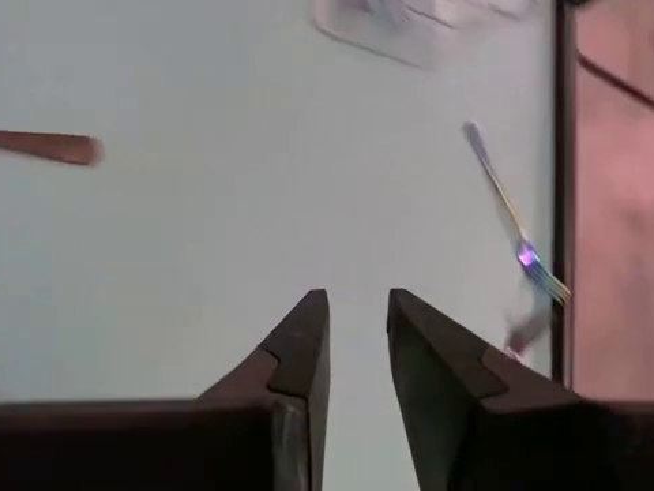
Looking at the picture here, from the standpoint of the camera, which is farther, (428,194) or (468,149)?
(468,149)

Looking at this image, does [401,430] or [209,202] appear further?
[401,430]

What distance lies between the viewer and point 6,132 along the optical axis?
264 millimetres

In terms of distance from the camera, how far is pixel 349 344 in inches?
14.32

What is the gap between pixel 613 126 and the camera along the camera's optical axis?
86.58 inches

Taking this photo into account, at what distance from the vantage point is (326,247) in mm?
365

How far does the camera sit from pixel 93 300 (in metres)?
0.277

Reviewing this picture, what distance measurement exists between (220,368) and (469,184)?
0.303 meters

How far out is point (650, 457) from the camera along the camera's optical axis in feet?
0.120

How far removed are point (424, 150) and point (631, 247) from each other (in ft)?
7.121

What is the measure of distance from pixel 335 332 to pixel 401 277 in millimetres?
82

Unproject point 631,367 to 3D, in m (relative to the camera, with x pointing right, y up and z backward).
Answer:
(1.355, -0.543, -1.999)

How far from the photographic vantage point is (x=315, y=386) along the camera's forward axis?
0.228 feet

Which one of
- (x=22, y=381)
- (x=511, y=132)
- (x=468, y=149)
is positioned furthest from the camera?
(x=511, y=132)

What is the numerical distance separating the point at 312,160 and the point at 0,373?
25.9cm

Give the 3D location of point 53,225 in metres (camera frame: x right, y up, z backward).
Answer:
(-0.172, 0.012, -0.271)

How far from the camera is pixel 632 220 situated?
216.7 centimetres

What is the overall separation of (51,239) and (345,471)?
0.272 metres

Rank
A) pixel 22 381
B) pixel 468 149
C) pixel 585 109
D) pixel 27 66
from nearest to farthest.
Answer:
pixel 22 381 → pixel 27 66 → pixel 468 149 → pixel 585 109

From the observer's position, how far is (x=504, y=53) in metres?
0.512

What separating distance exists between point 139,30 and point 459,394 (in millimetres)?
342

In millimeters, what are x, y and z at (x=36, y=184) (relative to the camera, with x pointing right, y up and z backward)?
(-182, 38, -269)

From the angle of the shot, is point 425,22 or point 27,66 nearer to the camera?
point 27,66
